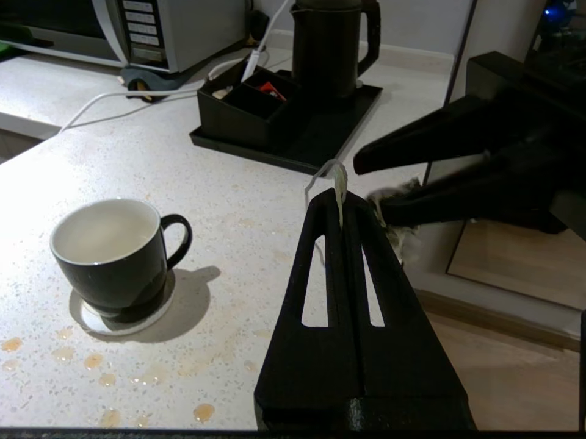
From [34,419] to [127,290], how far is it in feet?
0.395

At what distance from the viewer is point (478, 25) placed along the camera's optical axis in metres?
0.875

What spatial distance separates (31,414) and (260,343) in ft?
0.637

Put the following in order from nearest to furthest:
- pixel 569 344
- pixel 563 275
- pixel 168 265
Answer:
pixel 168 265
pixel 569 344
pixel 563 275

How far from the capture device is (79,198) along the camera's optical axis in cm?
54.4

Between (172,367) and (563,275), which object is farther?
(563,275)

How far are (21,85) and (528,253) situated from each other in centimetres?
180.5

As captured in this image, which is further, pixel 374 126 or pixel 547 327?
pixel 547 327

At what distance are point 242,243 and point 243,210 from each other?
64 mm

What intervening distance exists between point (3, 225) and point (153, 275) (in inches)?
10.45

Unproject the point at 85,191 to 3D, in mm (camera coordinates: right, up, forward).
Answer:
(-287, 38, 556)

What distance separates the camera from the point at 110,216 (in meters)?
0.379

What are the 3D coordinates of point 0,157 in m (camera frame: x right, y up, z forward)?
(-0.633, 0.135, 0.870)

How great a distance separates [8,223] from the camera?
19.69 inches

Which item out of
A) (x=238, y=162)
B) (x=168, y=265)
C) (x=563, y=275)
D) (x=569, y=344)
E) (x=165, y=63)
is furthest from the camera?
(x=563, y=275)

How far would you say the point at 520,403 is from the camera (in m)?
1.126

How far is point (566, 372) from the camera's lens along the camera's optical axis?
1.210m

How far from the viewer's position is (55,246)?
0.339 m

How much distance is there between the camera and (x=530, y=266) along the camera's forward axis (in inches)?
62.63

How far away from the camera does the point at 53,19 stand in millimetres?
844

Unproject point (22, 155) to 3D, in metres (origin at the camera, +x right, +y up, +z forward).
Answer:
(-0.420, 0.099, 0.625)

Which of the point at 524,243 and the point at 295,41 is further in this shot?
the point at 524,243

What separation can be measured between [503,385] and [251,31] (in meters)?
1.256
